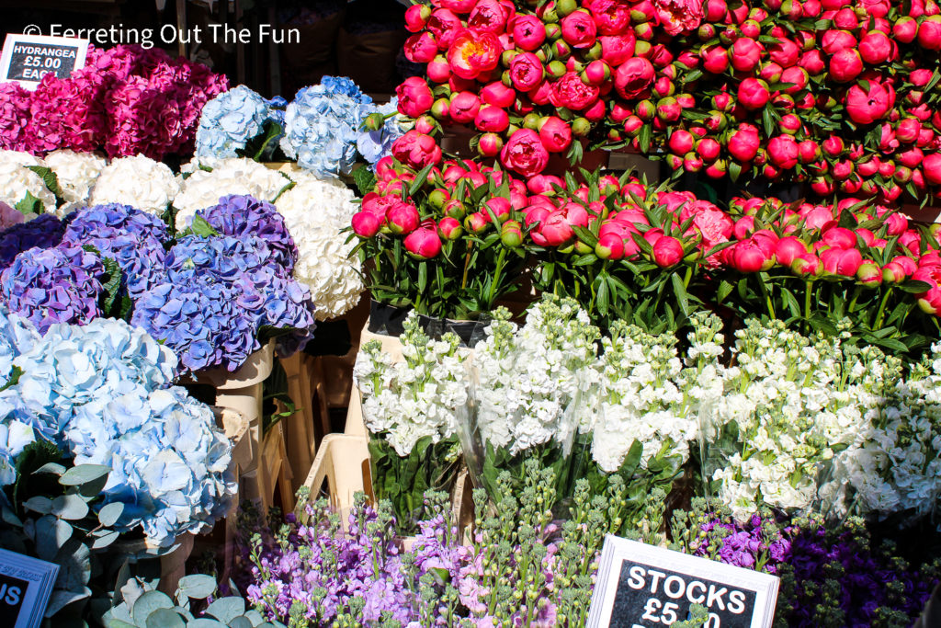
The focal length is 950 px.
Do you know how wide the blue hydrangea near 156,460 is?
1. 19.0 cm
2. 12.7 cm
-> 1. 19.0 cm
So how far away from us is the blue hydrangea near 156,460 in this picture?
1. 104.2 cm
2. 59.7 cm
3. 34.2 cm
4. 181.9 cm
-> 1. 104.2 cm
